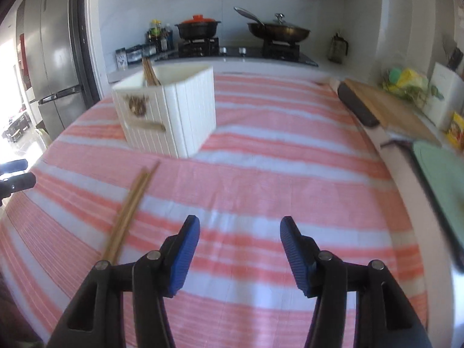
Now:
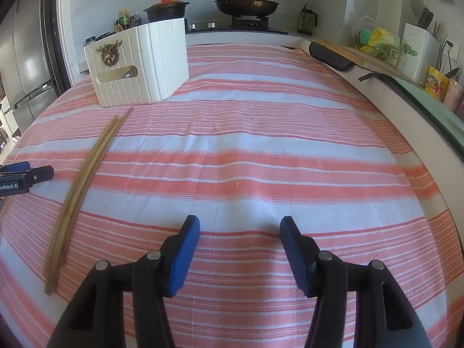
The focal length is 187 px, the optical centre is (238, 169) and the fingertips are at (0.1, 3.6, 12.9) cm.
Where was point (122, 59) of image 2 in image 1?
[150, 113]
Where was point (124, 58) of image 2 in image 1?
[151, 114]
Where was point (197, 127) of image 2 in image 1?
[219, 200]
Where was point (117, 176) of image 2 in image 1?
[150, 242]
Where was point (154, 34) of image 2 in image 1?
[182, 99]
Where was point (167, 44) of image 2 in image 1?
[195, 102]
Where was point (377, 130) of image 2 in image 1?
[384, 206]
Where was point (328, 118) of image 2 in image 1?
[340, 196]
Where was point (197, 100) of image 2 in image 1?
[221, 164]
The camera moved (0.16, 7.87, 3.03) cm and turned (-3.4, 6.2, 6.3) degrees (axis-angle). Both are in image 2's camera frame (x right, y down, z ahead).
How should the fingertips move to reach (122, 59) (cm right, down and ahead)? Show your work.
In image 1: (150, 113)
Lens distortion: too large to triangulate
Estimated depth ≈ 19.4 cm
Right of the camera ≈ -16.7 cm
Down from the camera ≈ -15.8 cm
From the fingertips = (right, down, depth) - fingertips = (-16.7, -15.8, 19.4) - (0.1, 3.6, 12.9) = (-16.8, -19.4, 6.5) cm
Would the fingertips close on that exact spot? no
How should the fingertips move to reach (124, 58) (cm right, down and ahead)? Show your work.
In image 1: (151, 114)
Lens distortion: too large to triangulate
Estimated depth ≈ 19.3 cm
Right of the camera ≈ -16.3 cm
Down from the camera ≈ -15.7 cm
From the fingertips = (right, down, depth) - fingertips = (-16.3, -15.7, 19.3) - (0.1, 3.6, 12.9) = (-16.4, -19.3, 6.4) cm
Would the fingertips close on that exact spot? no
